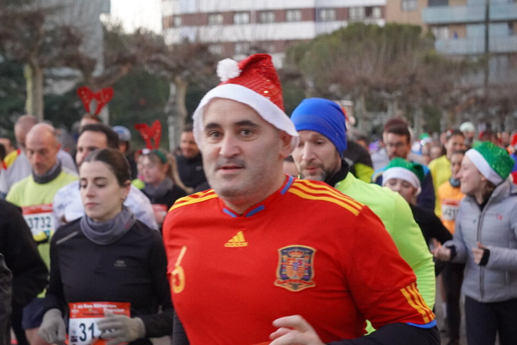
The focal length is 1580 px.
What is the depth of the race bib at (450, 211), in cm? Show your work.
Opposite edges: (450, 199), (450, 220)
Physical size: about 16.0 cm
Size in the image = 220 - 199 = 21 px
Depth = focal length * physical size / size in the image = 1580 * 16.0 / 21 = 1203.8 cm
